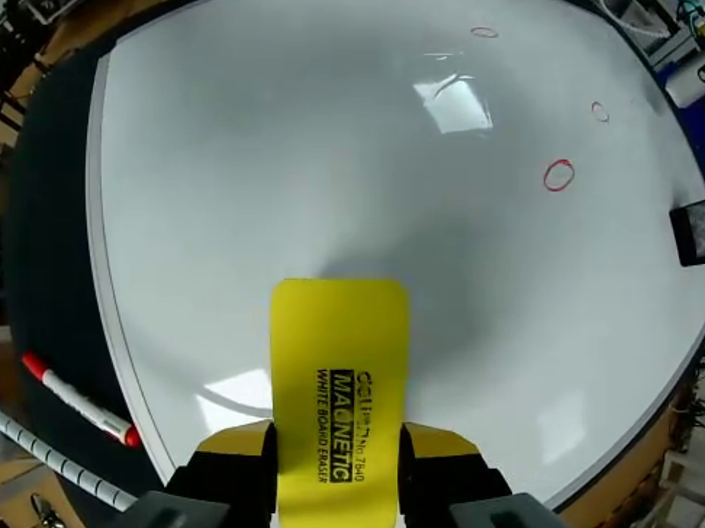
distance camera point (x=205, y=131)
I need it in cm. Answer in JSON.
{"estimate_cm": 18.4}
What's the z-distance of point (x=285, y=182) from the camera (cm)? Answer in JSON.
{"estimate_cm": 18.1}
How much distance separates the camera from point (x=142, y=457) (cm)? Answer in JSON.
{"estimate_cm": 14.3}
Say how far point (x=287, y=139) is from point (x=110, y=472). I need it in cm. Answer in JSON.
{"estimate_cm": 28.3}
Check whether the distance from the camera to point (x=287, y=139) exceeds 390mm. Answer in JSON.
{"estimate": false}
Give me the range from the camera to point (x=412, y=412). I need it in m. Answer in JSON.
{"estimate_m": 0.162}
